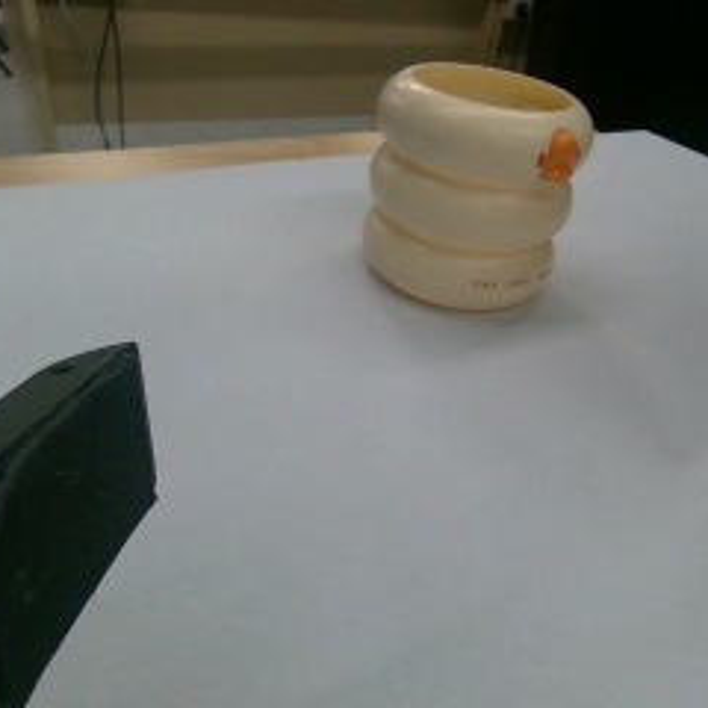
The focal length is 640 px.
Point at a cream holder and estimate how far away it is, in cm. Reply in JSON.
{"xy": [488, 131], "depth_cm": 26.8}
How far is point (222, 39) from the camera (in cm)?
146.9
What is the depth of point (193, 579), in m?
0.185
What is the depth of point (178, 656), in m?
0.166
